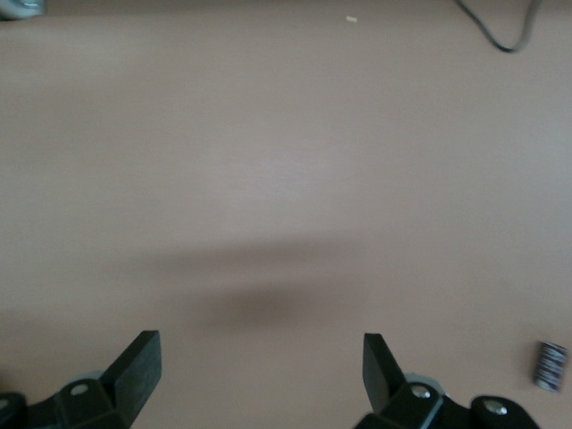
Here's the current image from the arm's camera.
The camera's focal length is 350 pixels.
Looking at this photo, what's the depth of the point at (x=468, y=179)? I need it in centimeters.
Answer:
48.6 cm
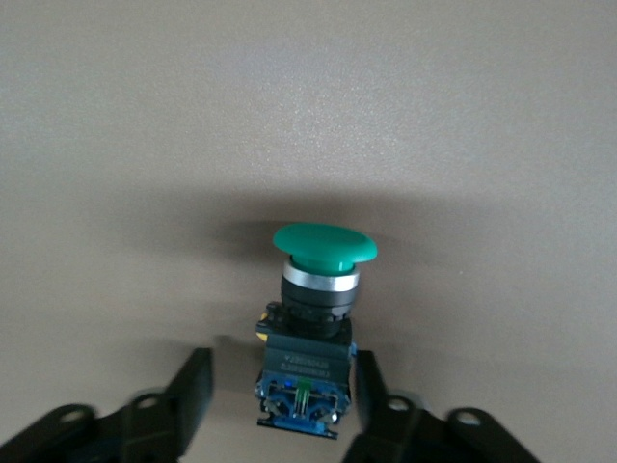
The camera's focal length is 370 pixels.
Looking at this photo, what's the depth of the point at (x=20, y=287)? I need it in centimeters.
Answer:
17.0 cm
